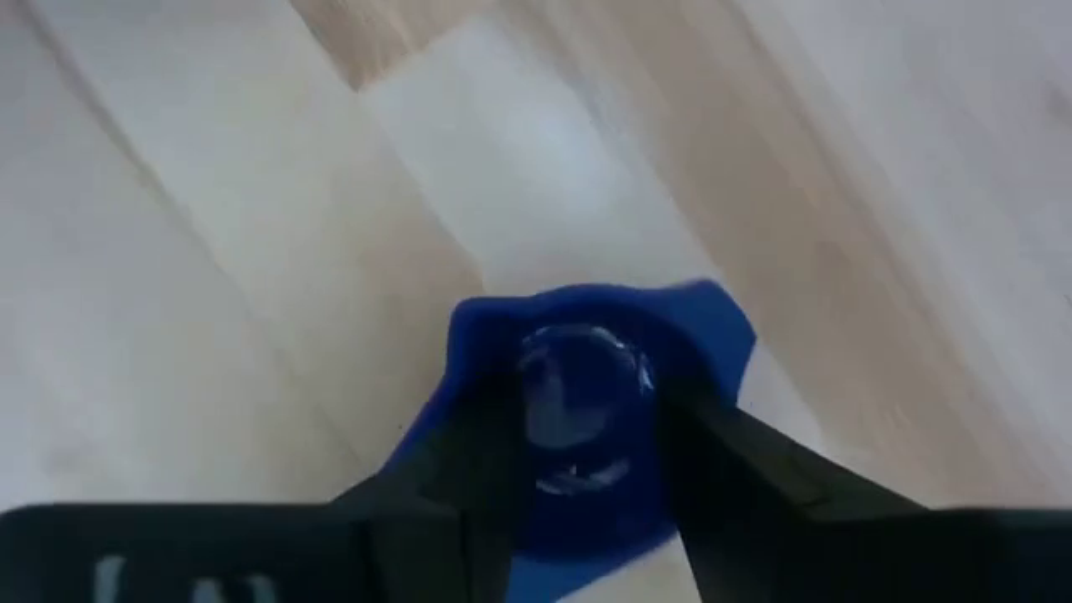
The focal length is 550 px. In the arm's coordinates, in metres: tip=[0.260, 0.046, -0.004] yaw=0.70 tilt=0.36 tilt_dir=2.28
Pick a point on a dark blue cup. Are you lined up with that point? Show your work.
Dark blue cup: pixel (585, 417)
Spot straight below the gripper: (595, 397)
Error right in the image ≈ -0.003 m
Error up in the image ≈ -0.002 m
Image right, in the arm's axes = (cos(yaw), sin(yaw)) = (cos(0.70), sin(0.70)) = (0.765, 0.644)
Image up, in the arm's axes = (-sin(yaw), cos(yaw)) = (-0.644, 0.765)
Move = error right · image right + error up · image up = -0.003 · (0.765, 0.644) + (-0.002) · (-0.644, 0.765) = (-0.001, -0.003) m
Goal = tip + move = (0.260, 0.046) + (-0.001, -0.003) = (0.259, 0.043) m
Distance to move = √((-0.001)² + (-0.003)²) = 0.003 m
Lined up (within 0.02 m)? 0.003 < 0.02, so yes
